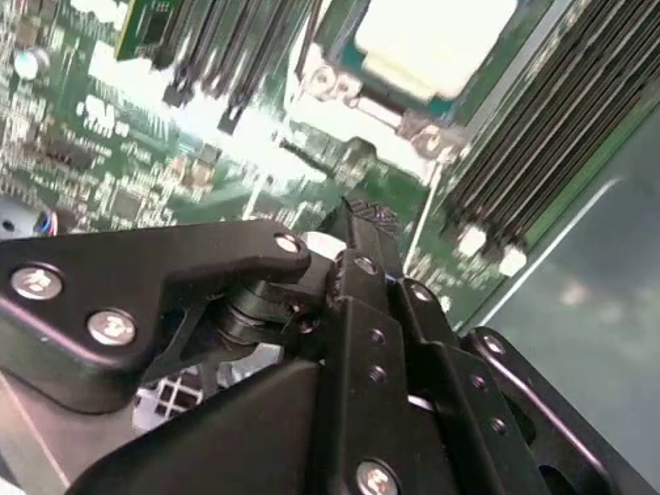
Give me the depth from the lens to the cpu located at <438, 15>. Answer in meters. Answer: about 0.173 meters
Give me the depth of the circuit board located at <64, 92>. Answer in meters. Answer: about 0.195 meters
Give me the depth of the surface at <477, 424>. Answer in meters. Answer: about 0.082 meters
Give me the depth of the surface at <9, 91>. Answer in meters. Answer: about 0.195 meters
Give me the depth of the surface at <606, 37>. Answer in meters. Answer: about 0.182 meters
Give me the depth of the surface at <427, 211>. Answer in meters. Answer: about 0.219 meters
